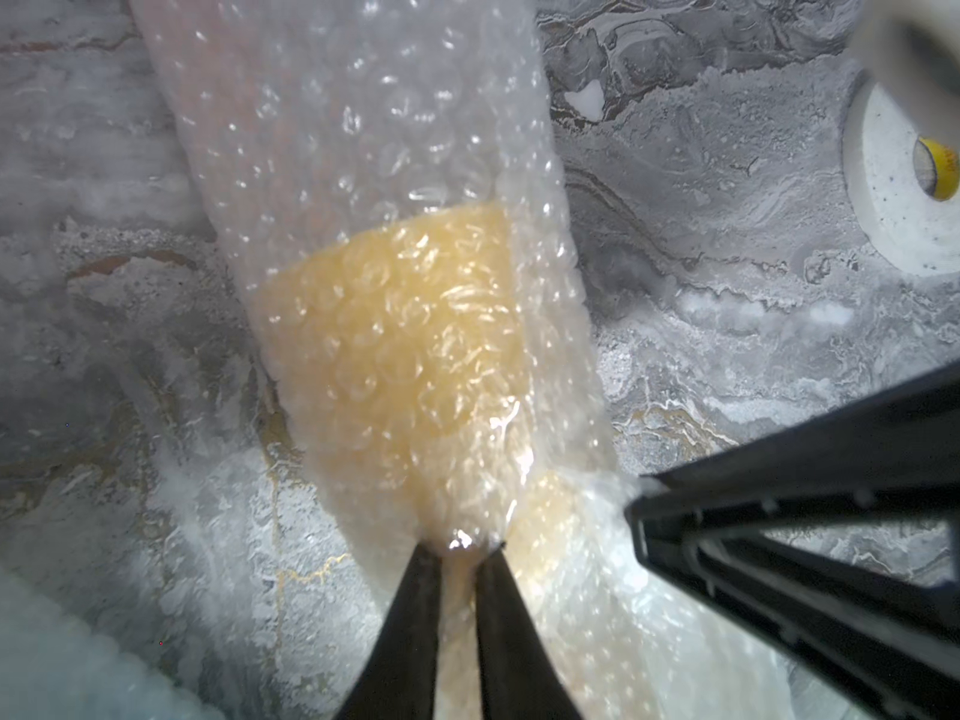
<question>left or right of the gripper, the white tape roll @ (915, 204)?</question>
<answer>Right</answer>
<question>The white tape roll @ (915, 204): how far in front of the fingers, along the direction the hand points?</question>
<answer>0.180m</answer>
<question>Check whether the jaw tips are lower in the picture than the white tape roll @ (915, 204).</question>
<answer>Yes</answer>
